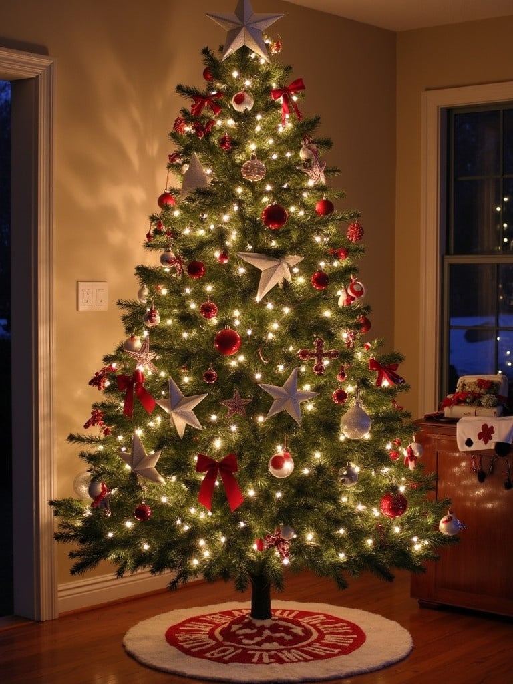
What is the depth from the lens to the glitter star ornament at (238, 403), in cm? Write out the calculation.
Edge pixels: (228, 417), (248, 398)
True size across the view ≈ 9.3 cm
Size in the image = sqrt((248 - 228)^2 + (417 - 398)^2) = 28 px
Focal length ≈ 1050 px
Distance = focal length * true size / size in the image = 1050 * 9.3 / 28 = 348.8 cm
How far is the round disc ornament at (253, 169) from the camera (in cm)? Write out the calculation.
Edge pixels: (244, 162), (261, 179)
True size across the view ≈ 8.4 cm
Size in the image = sqrt((261 - 244)^2 + (179 - 162)^2) = 24 px
Distance = focal length * true size / size in the image = 1050 * 8.4 / 24 = 367.5 cm
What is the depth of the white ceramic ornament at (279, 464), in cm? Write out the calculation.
Edge pixels: (281, 451), (281, 478)
True size across the view ≈ 8.9 cm
Size in the image = 478 - 451 = 27 px
Distance = focal length * true size / size in the image = 1050 * 8.9 / 27 = 346.1 cm
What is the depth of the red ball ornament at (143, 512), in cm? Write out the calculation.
Edge pixels: (142, 502), (142, 521)
True size across the view ≈ 6.6 cm
Size in the image = 521 - 502 = 19 px
Distance = focal length * true size / size in the image = 1050 * 6.6 / 19 = 364.7 cm
